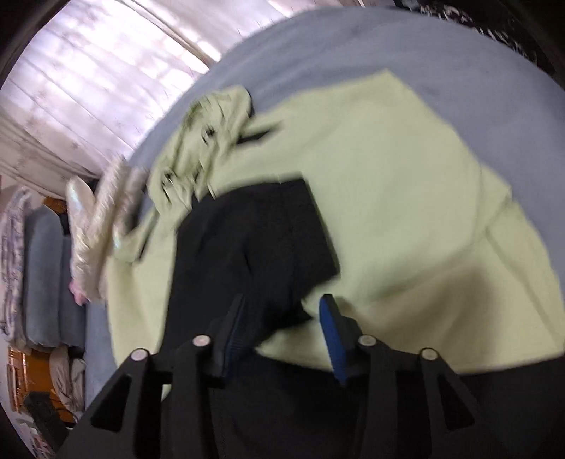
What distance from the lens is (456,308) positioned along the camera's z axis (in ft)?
0.273

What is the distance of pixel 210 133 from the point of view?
0.298 meters

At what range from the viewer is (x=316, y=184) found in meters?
0.164

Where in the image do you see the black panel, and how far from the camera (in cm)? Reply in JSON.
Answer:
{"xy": [254, 240], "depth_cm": 16.5}

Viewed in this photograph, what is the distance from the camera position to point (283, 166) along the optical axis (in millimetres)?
196

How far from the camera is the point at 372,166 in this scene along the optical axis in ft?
0.446

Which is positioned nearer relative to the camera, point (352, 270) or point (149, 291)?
point (352, 270)

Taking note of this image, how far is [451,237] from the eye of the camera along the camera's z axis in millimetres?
93

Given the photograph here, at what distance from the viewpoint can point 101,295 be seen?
0.423 m

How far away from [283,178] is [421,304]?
0.147 metres

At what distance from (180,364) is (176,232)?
22.9cm

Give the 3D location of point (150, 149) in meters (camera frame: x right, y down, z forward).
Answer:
(-0.441, -0.311, 0.575)

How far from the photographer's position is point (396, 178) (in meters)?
0.122

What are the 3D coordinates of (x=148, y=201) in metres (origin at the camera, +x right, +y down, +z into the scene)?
(-0.283, -0.087, 0.388)

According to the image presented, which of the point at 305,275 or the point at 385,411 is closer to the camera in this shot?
the point at 385,411

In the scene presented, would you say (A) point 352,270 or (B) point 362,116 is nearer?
(A) point 352,270

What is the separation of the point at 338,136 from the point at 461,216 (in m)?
0.119
